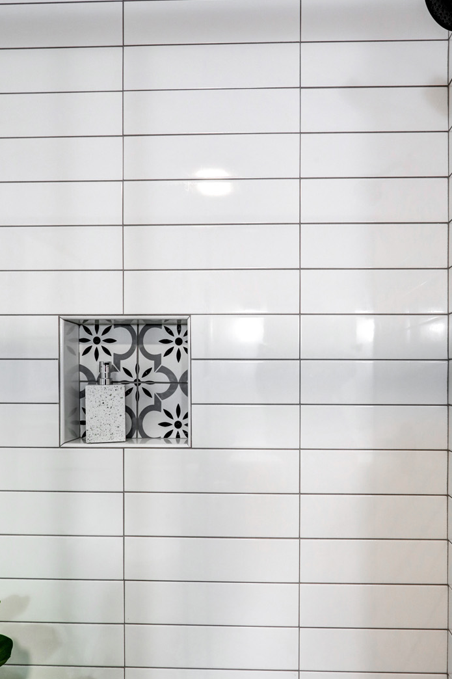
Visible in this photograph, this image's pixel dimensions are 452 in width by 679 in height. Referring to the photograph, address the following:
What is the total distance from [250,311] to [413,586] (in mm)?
772

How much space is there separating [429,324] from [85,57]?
1.06 metres

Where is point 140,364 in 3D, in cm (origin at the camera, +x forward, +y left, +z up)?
(155, 23, -7)

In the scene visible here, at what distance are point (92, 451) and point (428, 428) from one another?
0.83m

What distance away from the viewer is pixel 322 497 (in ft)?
4.46

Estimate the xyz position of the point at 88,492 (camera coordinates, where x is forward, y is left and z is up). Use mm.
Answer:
(1432, 342, -382)

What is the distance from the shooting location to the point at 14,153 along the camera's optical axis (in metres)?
1.50

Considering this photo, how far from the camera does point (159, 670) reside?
1372 millimetres

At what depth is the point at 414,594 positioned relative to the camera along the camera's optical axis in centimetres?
132

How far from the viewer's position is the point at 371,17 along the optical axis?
4.60 ft

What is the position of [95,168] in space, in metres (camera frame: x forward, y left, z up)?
(1.47, 0.32, 0.42)

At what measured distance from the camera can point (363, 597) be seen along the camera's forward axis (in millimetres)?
1328

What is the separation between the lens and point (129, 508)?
1.41 meters

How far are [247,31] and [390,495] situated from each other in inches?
45.9

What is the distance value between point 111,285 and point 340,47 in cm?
79

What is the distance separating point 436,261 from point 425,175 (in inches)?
8.1

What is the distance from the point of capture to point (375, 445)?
4.44ft

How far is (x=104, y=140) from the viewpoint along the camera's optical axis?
4.83ft
